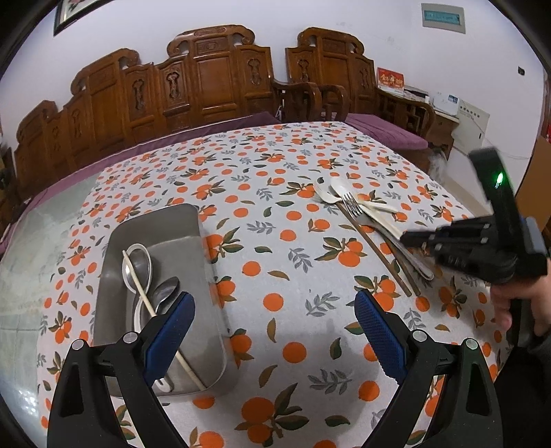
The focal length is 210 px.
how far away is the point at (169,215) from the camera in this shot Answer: 24.1 cm.
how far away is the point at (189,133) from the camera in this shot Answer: 94.3 cm.
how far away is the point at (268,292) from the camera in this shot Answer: 21.6 cm.
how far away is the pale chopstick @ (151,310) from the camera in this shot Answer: 17.4 cm.
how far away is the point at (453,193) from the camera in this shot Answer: 124.2 cm.
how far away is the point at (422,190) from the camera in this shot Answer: 35.7 cm.
